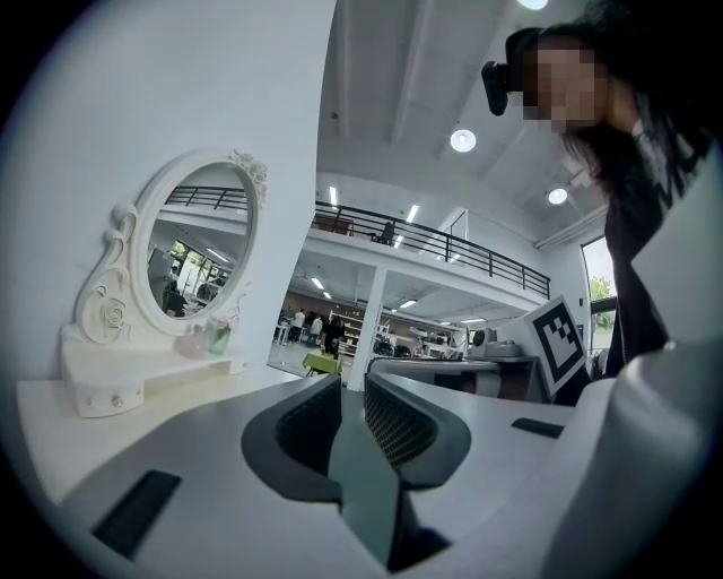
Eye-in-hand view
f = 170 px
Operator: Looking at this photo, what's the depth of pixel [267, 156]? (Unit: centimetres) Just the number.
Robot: 55.5
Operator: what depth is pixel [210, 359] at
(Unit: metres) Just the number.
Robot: 0.451
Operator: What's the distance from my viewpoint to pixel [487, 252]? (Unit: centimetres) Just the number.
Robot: 373.4
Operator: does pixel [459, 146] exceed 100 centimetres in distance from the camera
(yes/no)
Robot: yes
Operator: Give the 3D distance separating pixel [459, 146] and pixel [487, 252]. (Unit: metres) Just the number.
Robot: 2.620
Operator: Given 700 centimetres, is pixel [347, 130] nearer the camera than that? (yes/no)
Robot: yes
